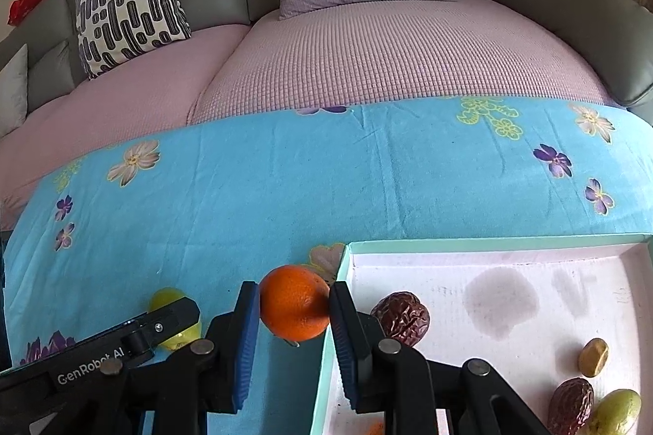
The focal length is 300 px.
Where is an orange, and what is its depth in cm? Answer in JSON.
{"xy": [293, 297], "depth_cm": 12.6}
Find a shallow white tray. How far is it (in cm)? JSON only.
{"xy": [522, 306], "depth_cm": 15.6}
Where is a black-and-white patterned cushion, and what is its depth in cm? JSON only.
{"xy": [130, 12], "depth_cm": 61.2}
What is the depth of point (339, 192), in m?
0.258
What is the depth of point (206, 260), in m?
0.250
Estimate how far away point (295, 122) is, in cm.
32.7
